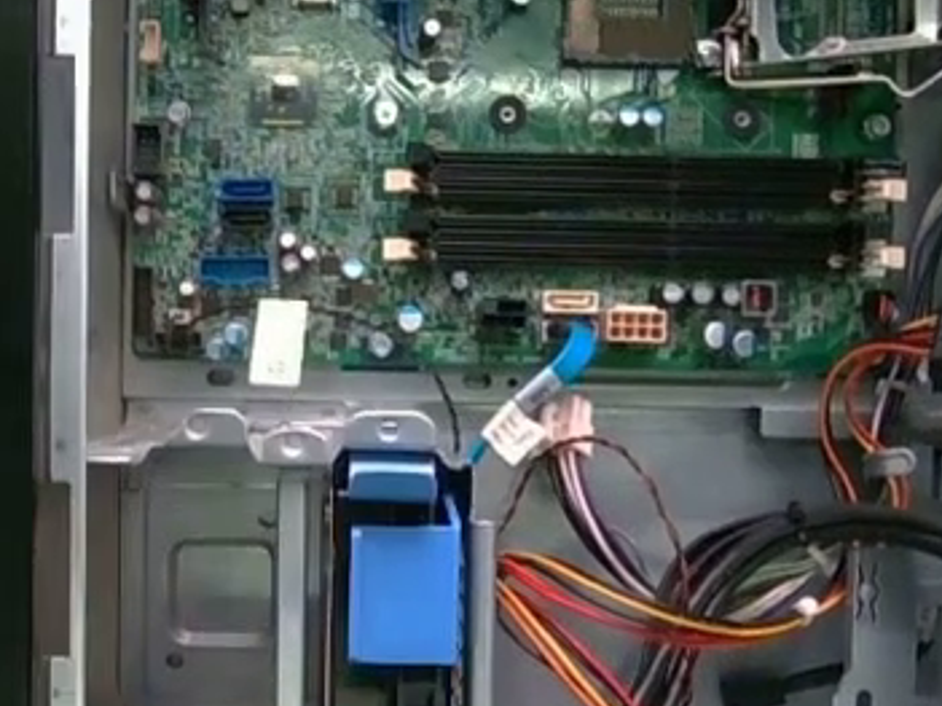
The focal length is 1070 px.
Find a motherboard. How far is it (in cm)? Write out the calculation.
Pixel: (473, 92)
Endpoints: (134, 51), (866, 59)
Span in pixels = sqrt((866 - 134)^2 + (59 - 51)^2) = 732 px
Actual span ≈ 22.7 cm
Depth = focal length * actual span / span in pixels = 1070 * 22.7 / 732 = 33.2 cm
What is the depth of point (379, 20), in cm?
33.7
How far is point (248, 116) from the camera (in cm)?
33.7
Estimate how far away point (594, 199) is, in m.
0.333
